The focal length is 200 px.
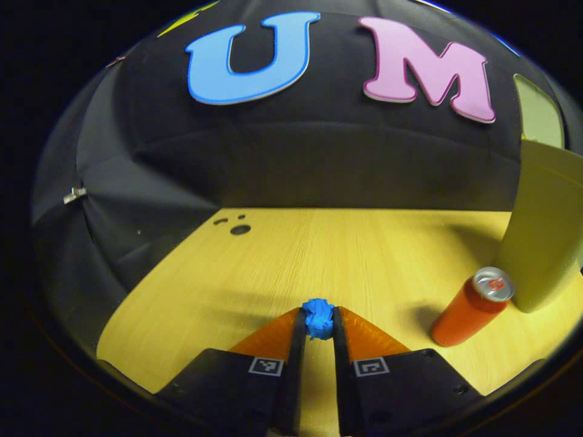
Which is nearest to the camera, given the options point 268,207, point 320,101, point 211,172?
point 320,101

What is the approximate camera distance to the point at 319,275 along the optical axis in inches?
11.51

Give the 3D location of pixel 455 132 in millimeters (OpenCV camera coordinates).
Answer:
(370, -237, 287)

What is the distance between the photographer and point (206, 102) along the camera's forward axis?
351 mm

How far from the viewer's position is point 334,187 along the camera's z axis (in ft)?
1.53

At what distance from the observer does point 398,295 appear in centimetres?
22.7

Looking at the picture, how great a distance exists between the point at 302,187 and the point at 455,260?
399 millimetres

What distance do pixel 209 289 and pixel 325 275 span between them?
19.2 cm

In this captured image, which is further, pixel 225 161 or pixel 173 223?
pixel 173 223

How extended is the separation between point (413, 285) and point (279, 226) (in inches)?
12.71

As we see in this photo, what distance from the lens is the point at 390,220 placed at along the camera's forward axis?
438 mm

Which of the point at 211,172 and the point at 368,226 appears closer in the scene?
the point at 368,226

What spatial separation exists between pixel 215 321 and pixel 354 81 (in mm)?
531

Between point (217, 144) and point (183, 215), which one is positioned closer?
point (217, 144)

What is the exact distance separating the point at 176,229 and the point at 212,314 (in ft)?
1.40

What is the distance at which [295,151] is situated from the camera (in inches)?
16.41

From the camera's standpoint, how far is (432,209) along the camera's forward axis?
1.495 feet

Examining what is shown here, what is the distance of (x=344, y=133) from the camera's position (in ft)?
1.21

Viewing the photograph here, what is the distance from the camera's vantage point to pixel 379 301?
0.736 feet

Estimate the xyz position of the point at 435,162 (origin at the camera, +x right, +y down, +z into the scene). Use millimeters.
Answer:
(340, -159, 358)

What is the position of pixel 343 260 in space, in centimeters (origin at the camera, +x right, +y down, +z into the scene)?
(8.9, 8.3, 31.9)

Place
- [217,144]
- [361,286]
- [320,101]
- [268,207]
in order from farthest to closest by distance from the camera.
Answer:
[268,207], [217,144], [320,101], [361,286]

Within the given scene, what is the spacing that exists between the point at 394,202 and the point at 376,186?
0.08 metres
